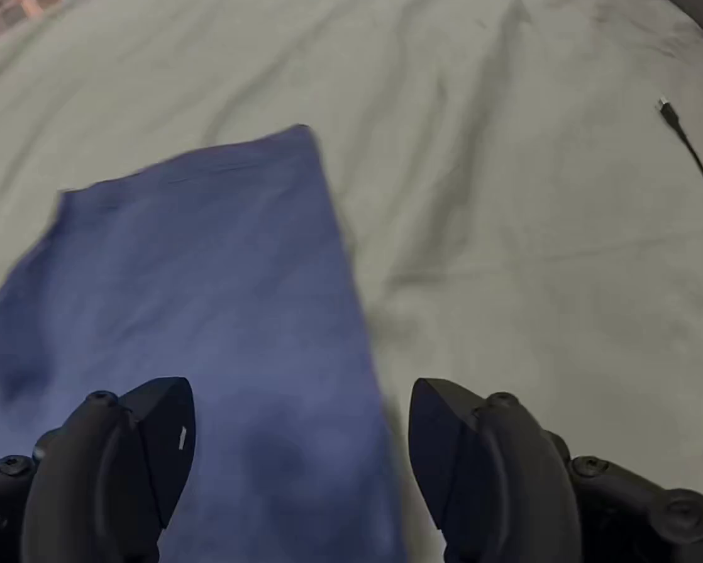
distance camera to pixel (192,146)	181 millimeters.
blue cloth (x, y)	(186,273)
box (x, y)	No box in this image.
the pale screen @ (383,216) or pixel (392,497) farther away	No pale screen visible.
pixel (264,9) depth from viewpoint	255 millimeters.
